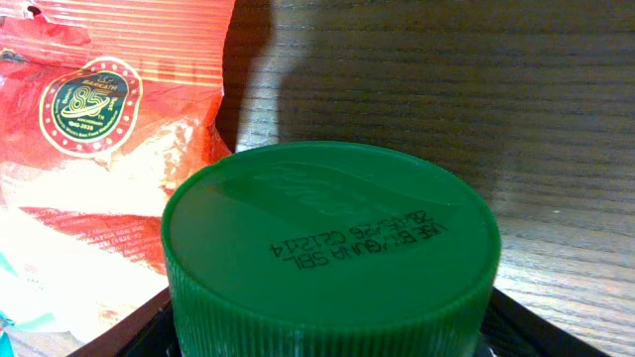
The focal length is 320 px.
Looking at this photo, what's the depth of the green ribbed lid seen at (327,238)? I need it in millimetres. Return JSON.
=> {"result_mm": 62}
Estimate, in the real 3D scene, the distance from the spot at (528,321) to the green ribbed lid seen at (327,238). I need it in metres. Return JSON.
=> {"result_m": 0.042}
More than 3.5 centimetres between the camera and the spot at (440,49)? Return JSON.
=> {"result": true}
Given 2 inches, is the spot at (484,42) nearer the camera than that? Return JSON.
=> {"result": false}
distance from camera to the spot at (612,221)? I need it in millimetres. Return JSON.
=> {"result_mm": 85}
